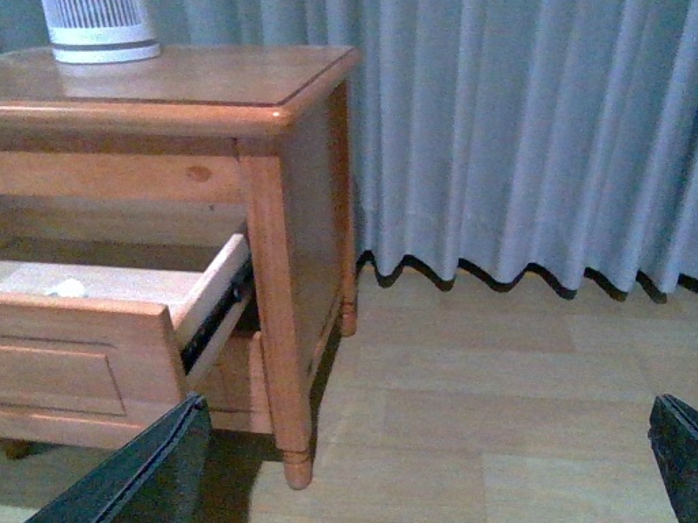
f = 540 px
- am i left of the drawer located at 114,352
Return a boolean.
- false
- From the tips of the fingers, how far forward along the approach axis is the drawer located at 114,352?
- Roughly 225 millimeters ahead of the tips.
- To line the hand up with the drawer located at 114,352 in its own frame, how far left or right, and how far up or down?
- Go 193 millimeters left and 151 millimeters down.
